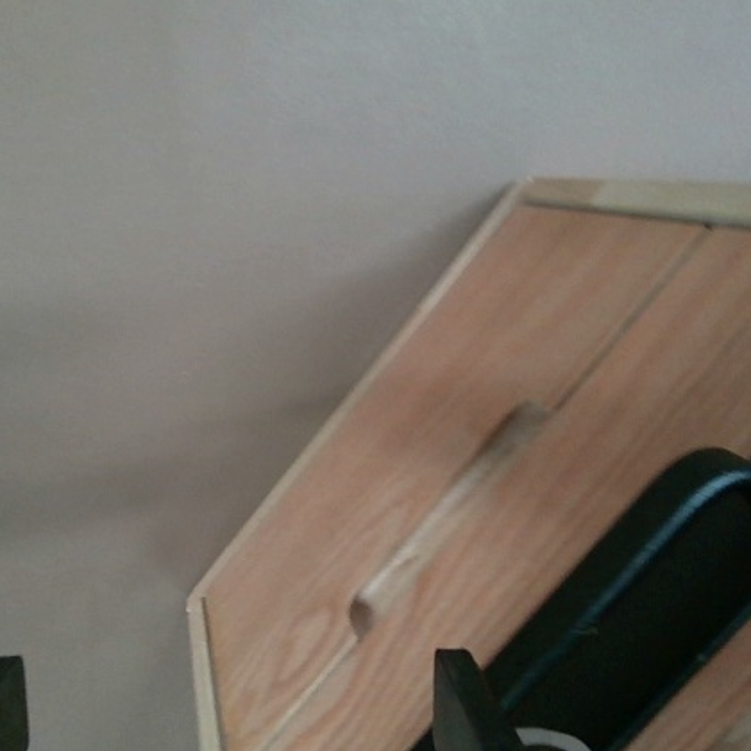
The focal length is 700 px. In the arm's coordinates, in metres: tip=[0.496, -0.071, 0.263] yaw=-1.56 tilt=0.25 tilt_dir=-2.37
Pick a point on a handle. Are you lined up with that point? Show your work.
Handle: pixel (675, 587)
Where the gripper would land: (178, 363)
Error right in the picture ~ 0.118 m
Error up in the picture ~ -0.001 m
Picture right, in the arm's axes = (cos(yaw), sin(yaw)) = (cos(-1.56), sin(-1.56)) = (0.011, -1.000)
Picture up, in the arm's axes = (-sin(yaw), cos(yaw)) = (1.000, 0.011)
Move = error right * picture right + error up * picture up = 0.118 * (0.011, -1.000) + (-0.001) * (1.000, 0.011) = (0.000, -0.118) m
Goal = tip + move = (0.496, -0.071) + (0.000, -0.118) = (0.496, -0.189) m
Distance to move = sqrt(0.000**2 + (-0.118)**2) = 0.118 m
Lined up (within 0.02 m)? 0.118 >= 0.02, so no
